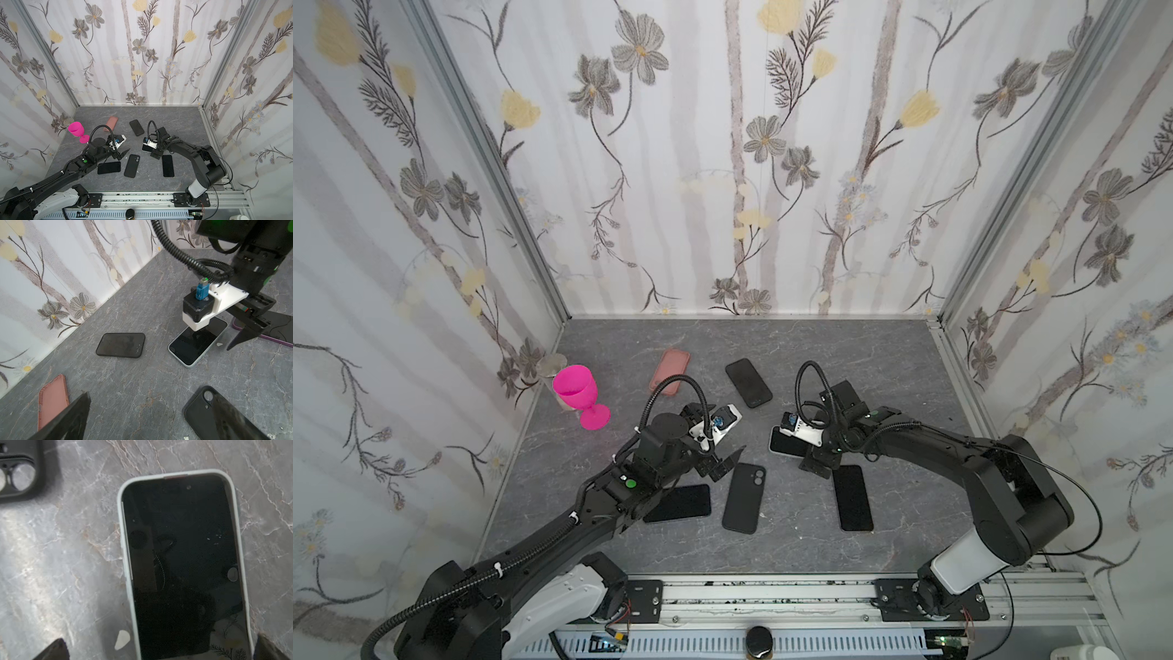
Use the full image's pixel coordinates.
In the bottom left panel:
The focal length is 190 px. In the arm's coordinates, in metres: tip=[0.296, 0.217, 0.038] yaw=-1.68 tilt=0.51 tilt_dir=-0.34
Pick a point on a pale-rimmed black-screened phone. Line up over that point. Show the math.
Pale-rimmed black-screened phone: at (183, 568)
Where the gripper would land: (151, 625)
Offset right in the picture ~ 0.021 m
Offset up in the picture ~ 0.035 m
Picture right, in the arm's axes = (cos(yaw), sin(yaw)) = (cos(-1.68), sin(-1.68)) = (-0.109, -0.994)
Picture up, in the arm's axes = (-sin(yaw), cos(yaw)) = (0.994, -0.109)
Move = offset right * picture right + offset up * picture up = 0.021 * (-0.109, -0.994) + 0.035 * (0.994, -0.109) = (0.033, -0.025) m
Goal = tip + move = (0.296, 0.217) + (0.033, -0.025) = (0.329, 0.192) m
Length of the move = sqrt(0.033**2 + (-0.025)**2) = 0.041 m
Lined up before the move (within 0.02 m)? 0.041 >= 0.02, so no
